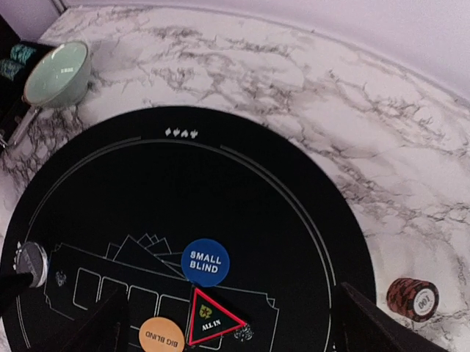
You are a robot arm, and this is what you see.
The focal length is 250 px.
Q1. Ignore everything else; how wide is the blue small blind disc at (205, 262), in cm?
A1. About 4.9 cm.

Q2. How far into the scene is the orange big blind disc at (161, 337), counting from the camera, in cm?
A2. About 21.3 cm.

